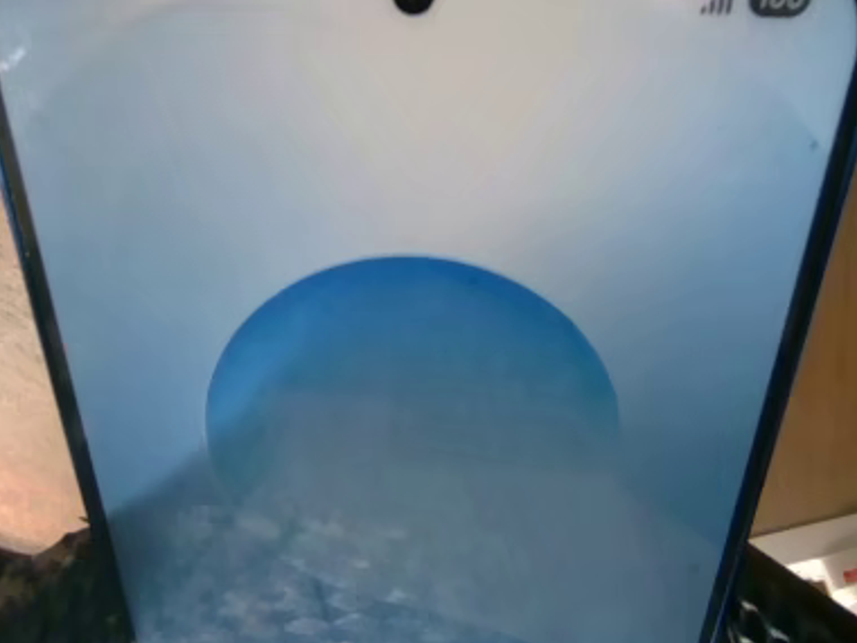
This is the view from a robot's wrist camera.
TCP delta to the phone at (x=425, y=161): 0.1cm right, 5.6cm up, 0.5cm back
